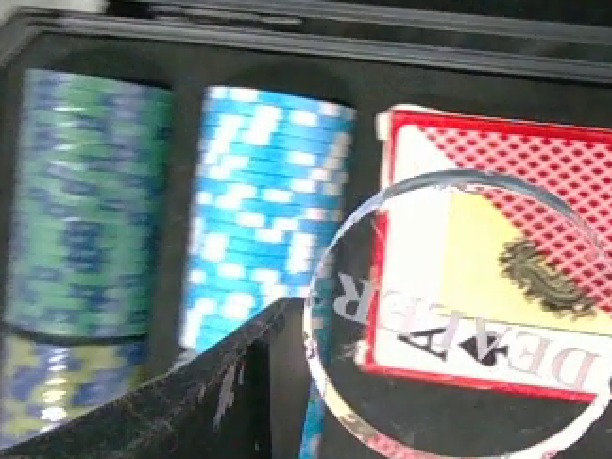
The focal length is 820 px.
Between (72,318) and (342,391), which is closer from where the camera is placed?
(342,391)

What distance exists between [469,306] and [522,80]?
9.1 centimetres

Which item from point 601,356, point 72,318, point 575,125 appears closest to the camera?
point 601,356

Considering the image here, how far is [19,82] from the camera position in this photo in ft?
0.82

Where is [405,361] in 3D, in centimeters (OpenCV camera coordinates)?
(1.6, 2.2, 13.4)

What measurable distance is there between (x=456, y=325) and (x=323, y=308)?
0.87 inches

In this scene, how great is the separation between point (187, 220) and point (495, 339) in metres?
0.12

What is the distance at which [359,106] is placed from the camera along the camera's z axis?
0.22 m

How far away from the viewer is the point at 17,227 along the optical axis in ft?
0.79

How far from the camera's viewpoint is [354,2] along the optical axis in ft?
0.69

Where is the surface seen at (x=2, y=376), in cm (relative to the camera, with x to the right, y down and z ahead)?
(-7.9, 4.0, 24.6)

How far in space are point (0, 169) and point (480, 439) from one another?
174 millimetres

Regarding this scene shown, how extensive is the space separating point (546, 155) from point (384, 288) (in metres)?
0.08

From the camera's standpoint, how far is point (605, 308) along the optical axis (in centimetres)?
12.7

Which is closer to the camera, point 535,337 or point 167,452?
point 167,452

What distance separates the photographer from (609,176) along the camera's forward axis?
18.8 centimetres

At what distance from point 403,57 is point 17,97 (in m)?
0.11

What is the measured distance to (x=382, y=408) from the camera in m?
0.13

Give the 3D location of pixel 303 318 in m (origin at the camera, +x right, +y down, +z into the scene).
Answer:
(0.000, 0.015, 0.138)

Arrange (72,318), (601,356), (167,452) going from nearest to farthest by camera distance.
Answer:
1. (167,452)
2. (601,356)
3. (72,318)

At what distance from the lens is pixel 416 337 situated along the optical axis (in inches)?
5.27

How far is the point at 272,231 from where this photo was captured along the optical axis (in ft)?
0.69
